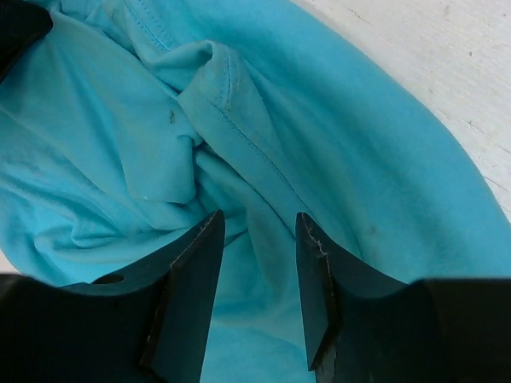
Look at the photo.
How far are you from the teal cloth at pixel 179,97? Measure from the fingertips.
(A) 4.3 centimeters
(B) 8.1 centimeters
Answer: B
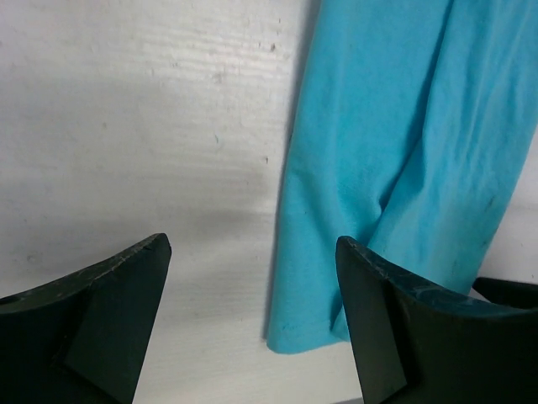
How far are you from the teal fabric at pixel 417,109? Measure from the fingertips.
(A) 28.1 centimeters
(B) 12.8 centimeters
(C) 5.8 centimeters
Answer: B
